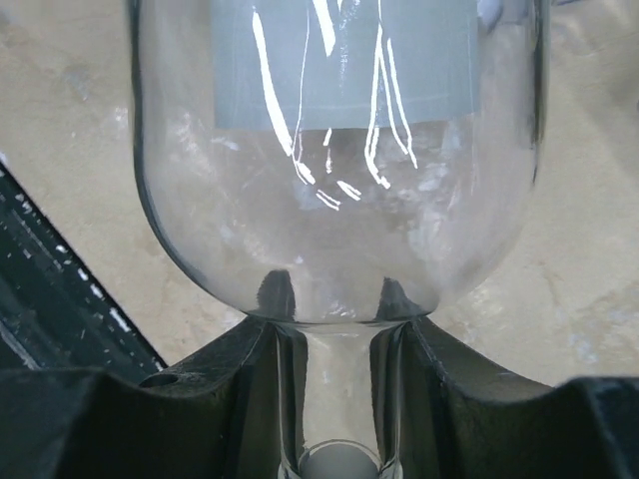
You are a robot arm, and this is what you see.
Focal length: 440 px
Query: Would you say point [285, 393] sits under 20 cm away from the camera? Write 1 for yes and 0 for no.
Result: 1
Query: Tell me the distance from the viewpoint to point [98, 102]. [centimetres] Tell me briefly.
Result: Maybe 27.4 cm.
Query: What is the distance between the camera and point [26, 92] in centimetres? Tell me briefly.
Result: I'd say 27.5 cm.
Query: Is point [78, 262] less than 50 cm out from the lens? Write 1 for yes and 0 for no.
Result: 1
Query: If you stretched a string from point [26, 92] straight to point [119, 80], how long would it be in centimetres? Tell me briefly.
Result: I get 5.8 cm.
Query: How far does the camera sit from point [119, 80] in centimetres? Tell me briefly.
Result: Around 27.2 cm.
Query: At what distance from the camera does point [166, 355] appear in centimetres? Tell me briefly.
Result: Point [166, 355] sits about 28.9 cm away.
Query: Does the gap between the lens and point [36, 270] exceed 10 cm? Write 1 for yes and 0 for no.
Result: 1
